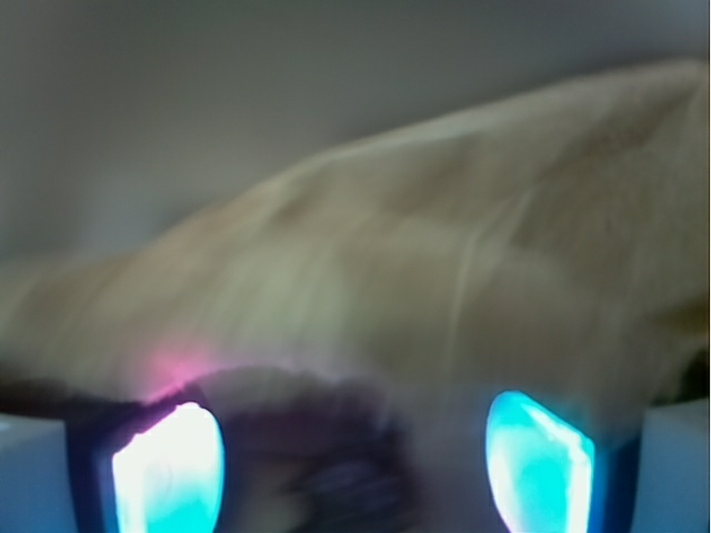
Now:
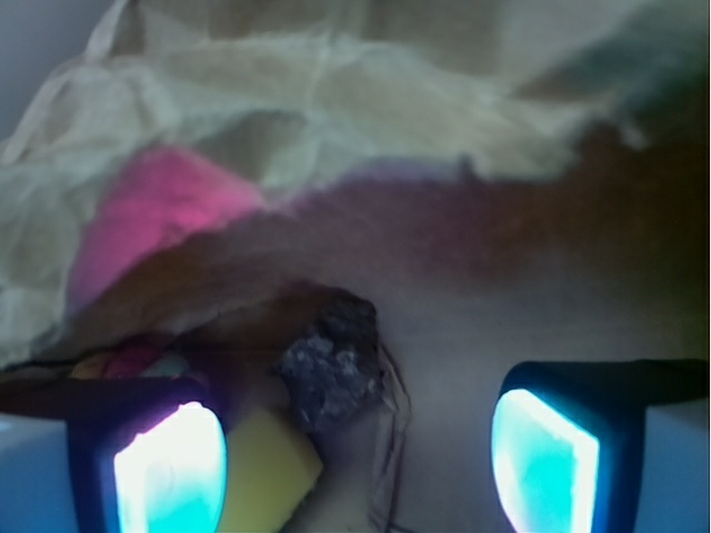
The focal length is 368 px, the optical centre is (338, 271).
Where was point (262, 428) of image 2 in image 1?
out of view
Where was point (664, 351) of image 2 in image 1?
out of view
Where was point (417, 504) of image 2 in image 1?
out of view
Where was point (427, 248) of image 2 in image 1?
moved
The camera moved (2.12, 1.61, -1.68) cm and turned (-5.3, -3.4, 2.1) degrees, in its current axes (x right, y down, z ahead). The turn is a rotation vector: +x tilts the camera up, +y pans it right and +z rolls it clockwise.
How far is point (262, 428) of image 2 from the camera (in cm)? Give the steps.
Same point in image 1: out of view, so can't triangulate
Depth by eye ≈ 10.1 cm
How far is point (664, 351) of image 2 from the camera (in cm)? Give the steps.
Same point in image 1: out of view, so can't triangulate
Depth by eye ≈ 9.3 cm
